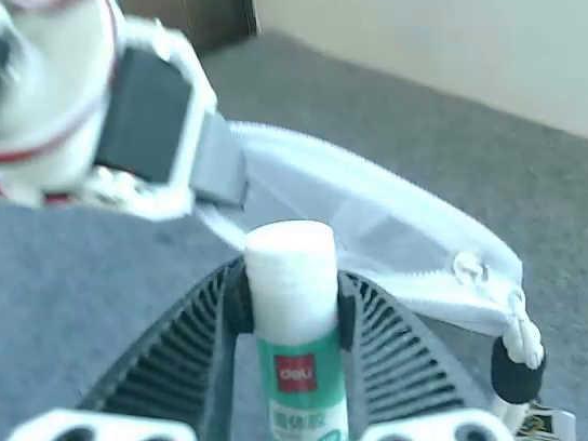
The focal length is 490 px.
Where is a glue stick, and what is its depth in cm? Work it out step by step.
Location: (290, 254)
Endpoints: (256, 335), (337, 329)
Size in the image = sqrt((337 - 256)^2 + (335 - 329)^2) = 81 px
Real size: about 2.0 cm
Depth = focal length * real size / size in the image = 490 * 2.0 / 81 = 12.1 cm
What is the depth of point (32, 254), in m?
0.426
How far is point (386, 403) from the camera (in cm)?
8.3
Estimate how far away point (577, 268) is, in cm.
35.1
